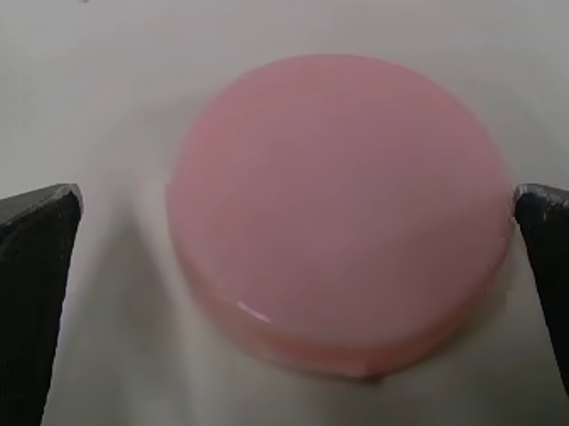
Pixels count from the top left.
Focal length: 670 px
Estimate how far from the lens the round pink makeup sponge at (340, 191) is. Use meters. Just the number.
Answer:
0.096
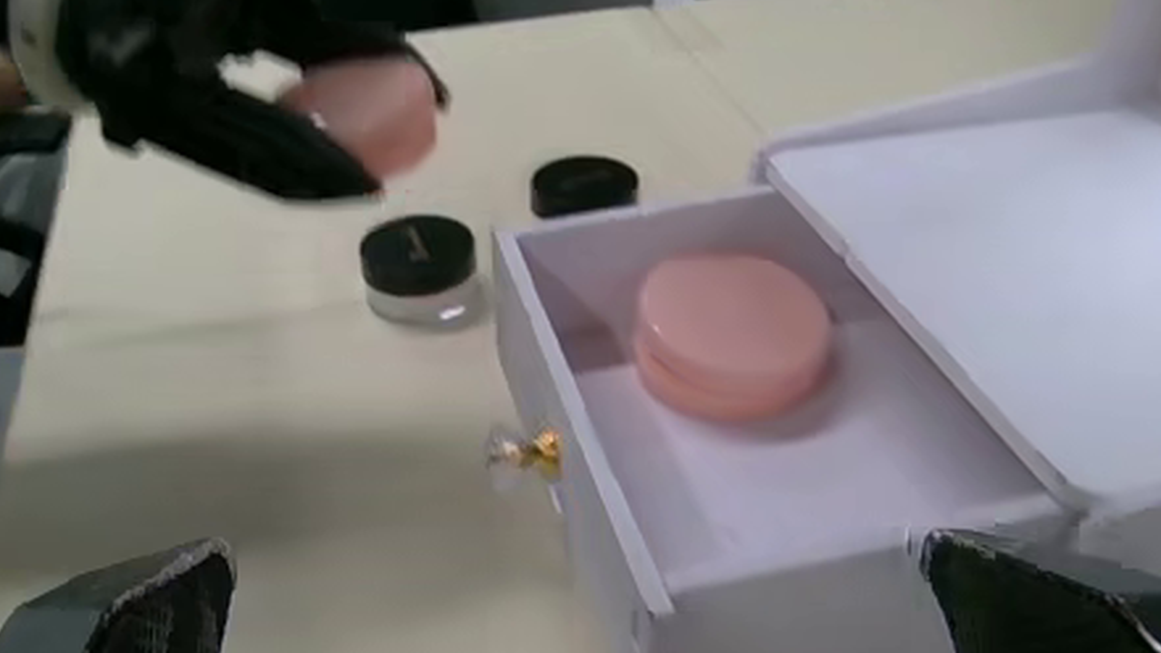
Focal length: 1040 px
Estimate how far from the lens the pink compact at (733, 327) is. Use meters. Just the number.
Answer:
0.283
